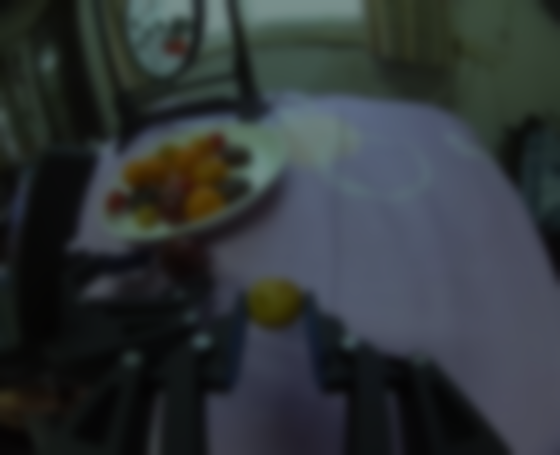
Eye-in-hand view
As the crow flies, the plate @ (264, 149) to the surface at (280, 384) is 11.1 inches.
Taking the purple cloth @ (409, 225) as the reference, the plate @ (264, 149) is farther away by 4.5 inches.
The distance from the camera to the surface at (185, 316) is 4.4 inches.
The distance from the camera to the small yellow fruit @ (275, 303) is 4.1 inches.
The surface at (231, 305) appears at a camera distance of 7.0 inches.
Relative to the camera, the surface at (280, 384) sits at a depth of 5.2 inches.
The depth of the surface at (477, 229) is 7.3 inches.
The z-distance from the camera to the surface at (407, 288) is 6.4 inches.
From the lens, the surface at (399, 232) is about 7.8 inches away.
